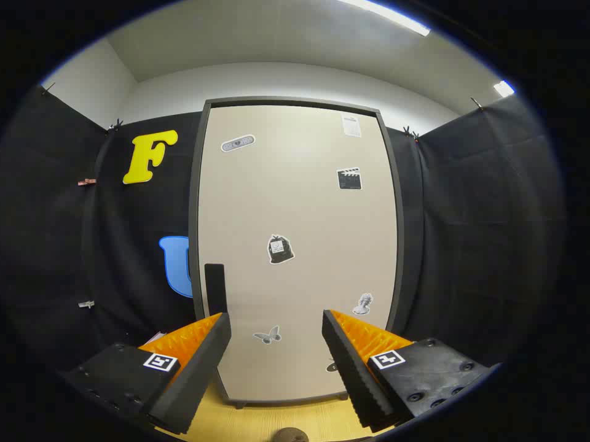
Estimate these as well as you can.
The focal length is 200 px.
Measured from the camera, the shoe cabinet at (296, 245) is 30.4 cm away.
Measured from the camera, the dark vertical handle at (215, 287) is 28.0 cm away.
Measured from the camera, pixel (363, 104) is 107.7 cm away.
Measured from the camera, pixel (217, 206) is 29.5 cm away.
